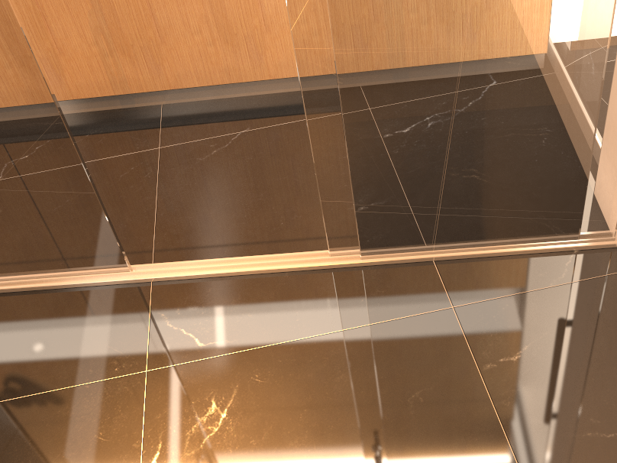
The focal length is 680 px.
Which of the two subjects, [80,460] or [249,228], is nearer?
[80,460]

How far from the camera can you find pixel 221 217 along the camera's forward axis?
271 cm

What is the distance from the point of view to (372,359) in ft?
6.75

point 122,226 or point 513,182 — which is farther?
point 122,226

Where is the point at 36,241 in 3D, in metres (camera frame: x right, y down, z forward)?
(-0.96, 0.03, 2.44)

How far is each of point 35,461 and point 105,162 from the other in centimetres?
155

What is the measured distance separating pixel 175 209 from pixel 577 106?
1601 millimetres

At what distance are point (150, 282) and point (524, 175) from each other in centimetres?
136

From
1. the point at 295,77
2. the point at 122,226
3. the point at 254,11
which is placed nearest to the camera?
the point at 122,226

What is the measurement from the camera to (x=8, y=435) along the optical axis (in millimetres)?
2049

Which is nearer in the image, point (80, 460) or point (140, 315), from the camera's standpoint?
point (80, 460)

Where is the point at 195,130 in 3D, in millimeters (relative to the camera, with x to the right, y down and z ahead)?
(-539, -481, 3265)

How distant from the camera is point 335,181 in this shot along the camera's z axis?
220cm

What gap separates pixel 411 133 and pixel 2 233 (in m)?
1.47

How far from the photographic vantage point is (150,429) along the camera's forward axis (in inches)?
78.2

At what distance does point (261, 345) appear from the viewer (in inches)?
85.4

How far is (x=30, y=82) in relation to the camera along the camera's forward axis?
2.03 m

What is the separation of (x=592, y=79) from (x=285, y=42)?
5.44 feet

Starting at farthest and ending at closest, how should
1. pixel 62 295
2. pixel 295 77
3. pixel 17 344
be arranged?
pixel 295 77, pixel 62 295, pixel 17 344

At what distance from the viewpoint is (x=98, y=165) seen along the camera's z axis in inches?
124

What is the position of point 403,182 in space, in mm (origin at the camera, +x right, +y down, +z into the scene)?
(303, -157, 2151)

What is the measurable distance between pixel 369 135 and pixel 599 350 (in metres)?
0.93

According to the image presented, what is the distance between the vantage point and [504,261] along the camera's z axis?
2.29 metres
